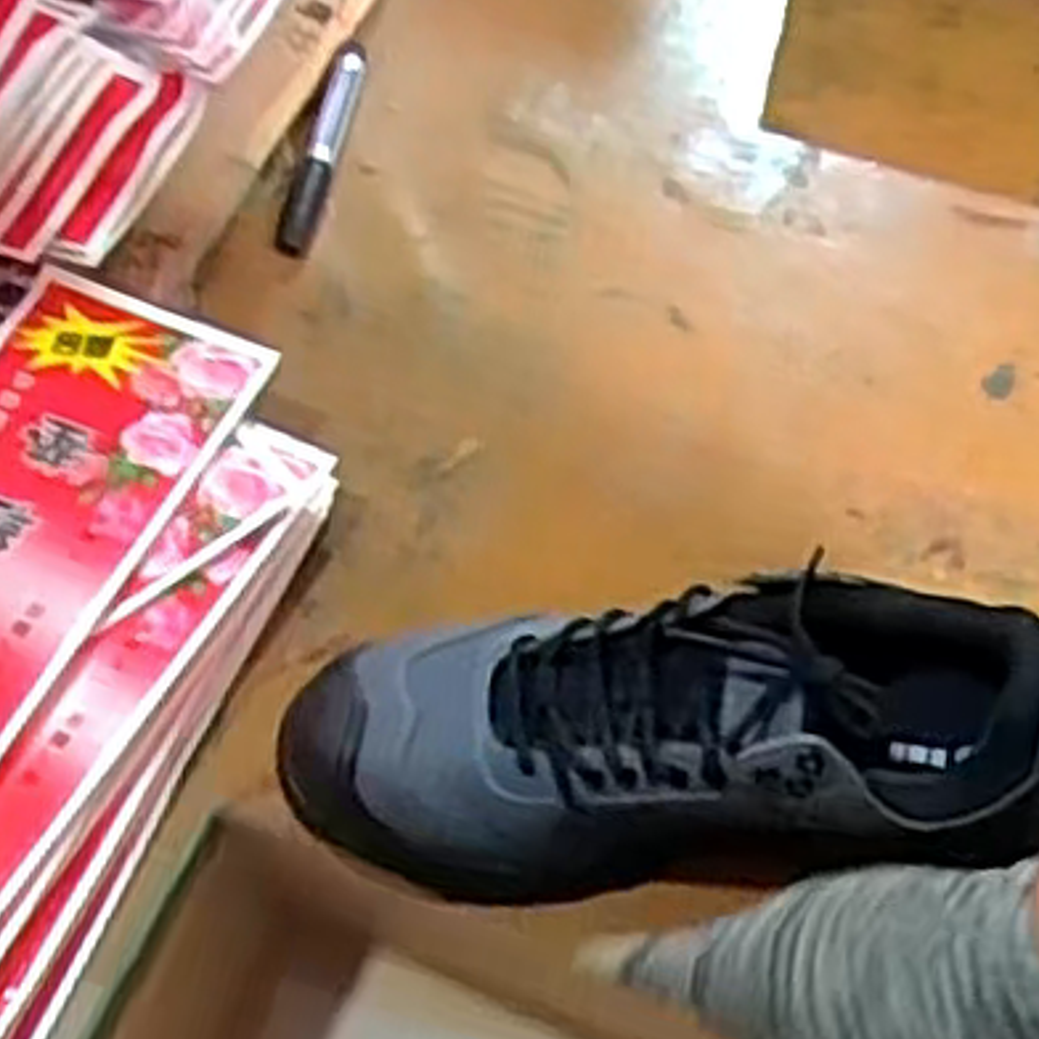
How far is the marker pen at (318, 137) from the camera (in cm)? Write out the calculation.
Edges: (355, 42), (288, 258)
Real span across the line of sight ≈ 11.7 cm
Span in pixels = √((355 − 288)² + (258 − 42)²) = 226 px
Focal length ≈ 1710 px
Distance from the camera = focal length × real span ÷ span in pixels = 1710 × 11.7 ÷ 226 = 88.5 cm
